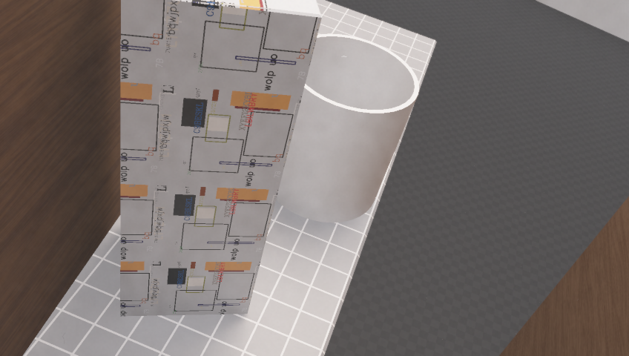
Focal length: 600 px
The segment joining the mug near 343,136 and the surface at 211,271 has a length of 0.114 m.
The segment joining the surface at 8,317 and the surface at 41,110 has a length of 0.101 m.
The segment joining the surface at 442,167 and the surface at 275,175 has a length of 1.521 m.
The segment joining the surface at 413,205 and the surface at 51,199 has a length of 1.375 m.
The scene depth at the surface at 8,317 is 0.275 m.
